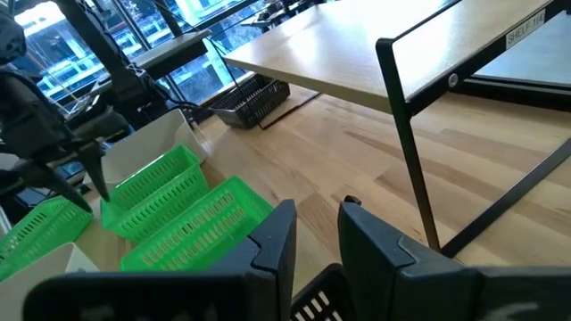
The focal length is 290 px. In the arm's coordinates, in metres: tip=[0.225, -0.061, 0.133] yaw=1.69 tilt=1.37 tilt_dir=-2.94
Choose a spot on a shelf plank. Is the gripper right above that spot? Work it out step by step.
Shelf plank: at (314, 53)
Where the gripper would land: below the picture
Offset right in the picture ≈ 0.017 m
Offset up in the picture ≈ 0.219 m
Picture right, in the arm's axes = (cos(yaw), sin(yaw)) = (cos(1.69), sin(1.69)) = (-0.119, 0.993)
Picture up, in the arm's axes = (-sin(yaw), cos(yaw)) = (-0.993, -0.119)
Move = offset right × picture right + offset up × picture up = 0.017 × (-0.119, 0.993) + 0.219 × (-0.993, -0.119) = (-0.219, -0.009) m
Target = tip + move = (0.225, -0.061) + (-0.219, -0.009) = (0.006, -0.070) m
Length of the move = √((-0.219)² + (-0.009)²) = 0.219 m
Lined up (within 0.02 m)? 0.219 ≥ 0.02, so no
